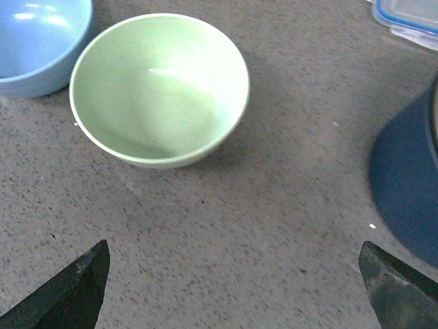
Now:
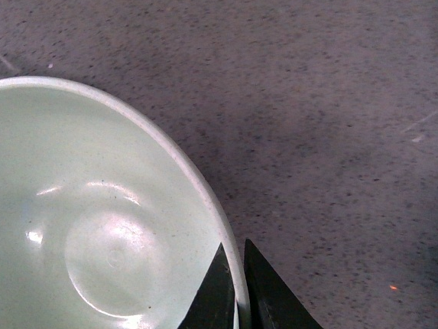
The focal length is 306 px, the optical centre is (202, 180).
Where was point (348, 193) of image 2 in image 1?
[304, 67]
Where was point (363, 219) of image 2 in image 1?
[314, 82]
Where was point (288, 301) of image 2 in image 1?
on the gripper
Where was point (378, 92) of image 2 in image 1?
[323, 12]
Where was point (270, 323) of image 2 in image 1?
on the gripper
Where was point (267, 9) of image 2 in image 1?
out of view
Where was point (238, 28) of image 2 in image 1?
out of view
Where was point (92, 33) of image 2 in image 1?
out of view
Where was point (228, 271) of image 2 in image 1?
on the gripper
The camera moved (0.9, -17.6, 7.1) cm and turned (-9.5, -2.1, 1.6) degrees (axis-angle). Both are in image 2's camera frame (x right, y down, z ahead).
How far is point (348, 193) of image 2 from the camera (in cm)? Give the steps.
Match in image 1: (304, 67)
Lens distortion: small
Corrected for the turn = (304, 67) rotated by (9.5, 2.1, -1.6) degrees = (321, 0)
Parallax in y = 0 − 193 = -193 px
Pixels from centre = 0 − 180 = -180 px
Depth = (focal length × move down − pixels from centre × move ahead) / parallax = (306 × (-17.6) − (-180) × 7.1) / (-193) = (-5385.6 − (-1278)) / (-193) = -4107.6 / (-193) = 21.3 cm
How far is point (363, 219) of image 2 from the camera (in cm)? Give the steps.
Match in image 1: (314, 82)
Lens distortion: small
Corrected for the turn = (314, 82) rotated by (9.5, 2.1, -1.6) degrees = (332, 17)
Parallax in y = 17 − 219 = -202 px
Pixels from centre = 17 − 180 = -163 px
Depth = (focal length × move down − pixels from centre × move ahead) / parallax = (306 × (-17.6) − (-163) × 7.1) / (-202) = (-5385.6 − (-1157.3)) / (-202) = -4228.3 / (-202) = 20.9 cm
